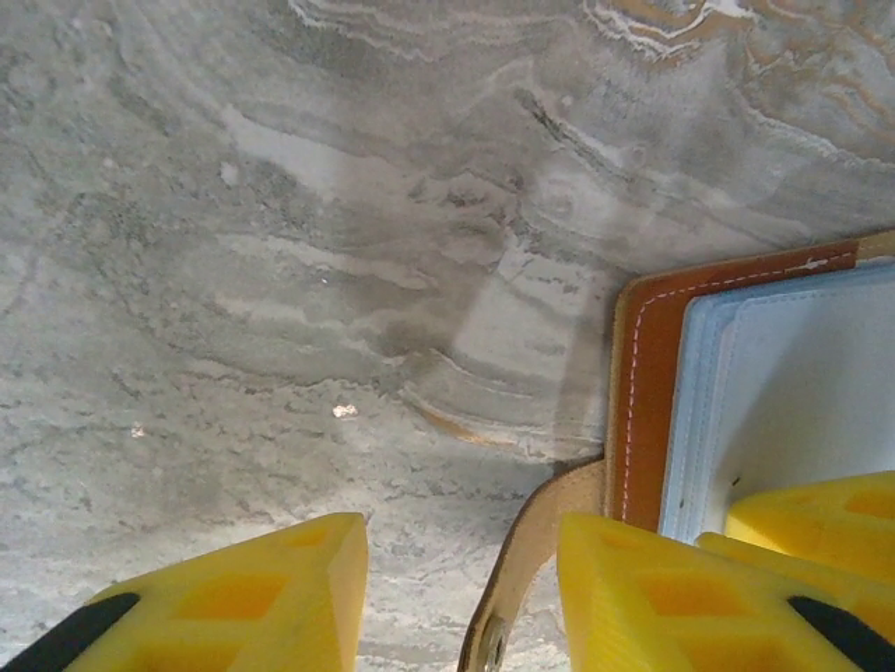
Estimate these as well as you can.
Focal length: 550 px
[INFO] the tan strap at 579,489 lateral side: Right.
